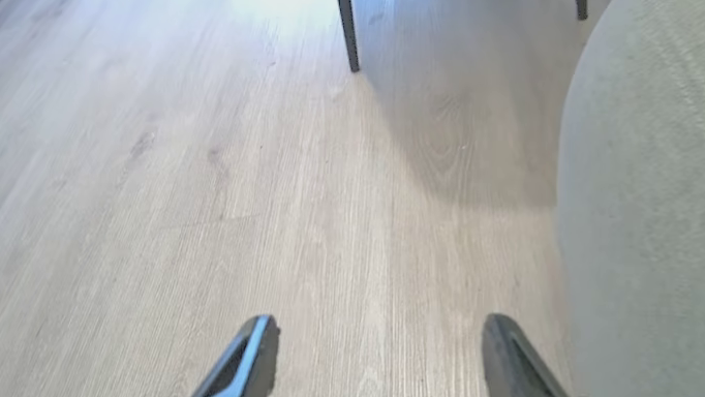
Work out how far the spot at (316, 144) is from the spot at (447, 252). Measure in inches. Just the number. 12.7
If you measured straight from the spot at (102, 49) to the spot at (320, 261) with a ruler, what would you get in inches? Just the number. 39.1
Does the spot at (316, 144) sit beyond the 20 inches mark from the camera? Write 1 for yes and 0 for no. 1
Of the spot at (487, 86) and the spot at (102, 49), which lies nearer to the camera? spot at (487, 86)
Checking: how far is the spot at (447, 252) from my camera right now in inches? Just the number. 24.9
